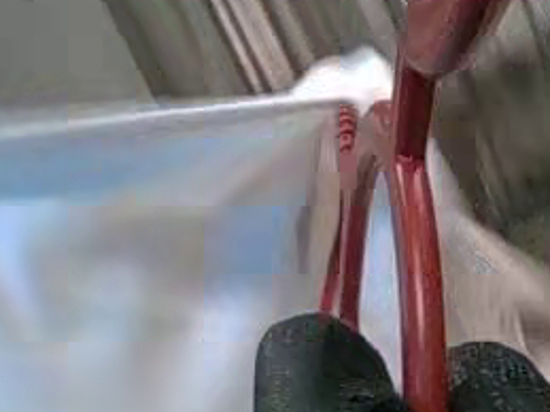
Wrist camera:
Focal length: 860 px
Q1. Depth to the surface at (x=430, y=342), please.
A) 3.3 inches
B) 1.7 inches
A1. A

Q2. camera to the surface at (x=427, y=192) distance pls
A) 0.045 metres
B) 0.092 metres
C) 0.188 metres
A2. B

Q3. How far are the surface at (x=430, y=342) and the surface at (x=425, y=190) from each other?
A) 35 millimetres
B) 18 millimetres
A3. B

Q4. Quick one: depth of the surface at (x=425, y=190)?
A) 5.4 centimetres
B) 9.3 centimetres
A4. B

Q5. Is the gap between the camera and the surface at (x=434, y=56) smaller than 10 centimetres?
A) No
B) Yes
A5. B

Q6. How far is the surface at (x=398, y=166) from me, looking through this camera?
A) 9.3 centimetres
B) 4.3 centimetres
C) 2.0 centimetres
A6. A

